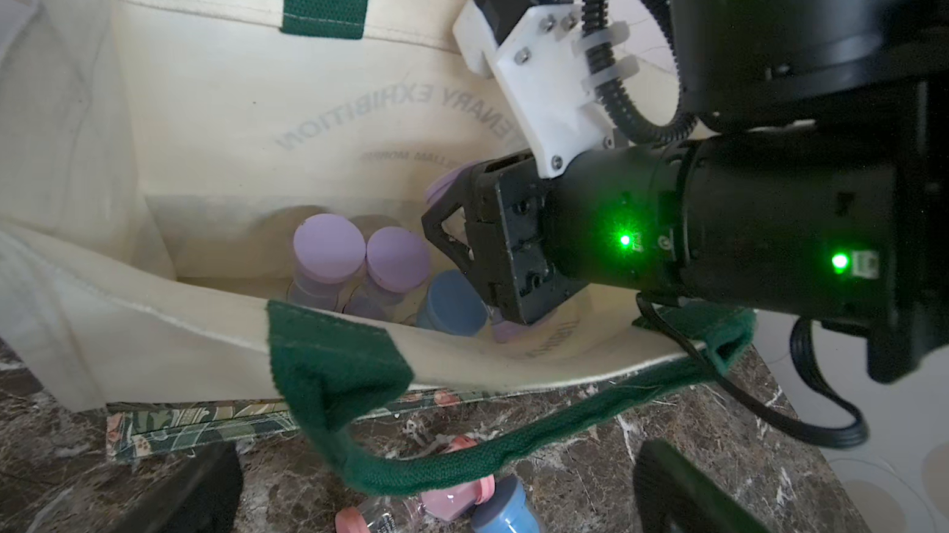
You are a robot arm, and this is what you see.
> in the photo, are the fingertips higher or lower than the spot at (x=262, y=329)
lower
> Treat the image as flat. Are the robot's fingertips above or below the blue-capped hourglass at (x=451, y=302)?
below
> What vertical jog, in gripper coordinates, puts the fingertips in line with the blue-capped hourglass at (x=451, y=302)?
68 mm down
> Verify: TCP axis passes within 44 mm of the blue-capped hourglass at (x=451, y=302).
no
